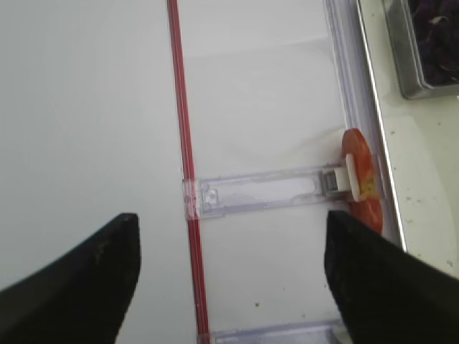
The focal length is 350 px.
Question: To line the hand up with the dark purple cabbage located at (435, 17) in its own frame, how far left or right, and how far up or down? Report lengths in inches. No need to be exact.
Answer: Go 8 in to the right and 3 in up.

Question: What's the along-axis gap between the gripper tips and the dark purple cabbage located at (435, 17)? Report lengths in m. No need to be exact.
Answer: Approx. 0.25 m.

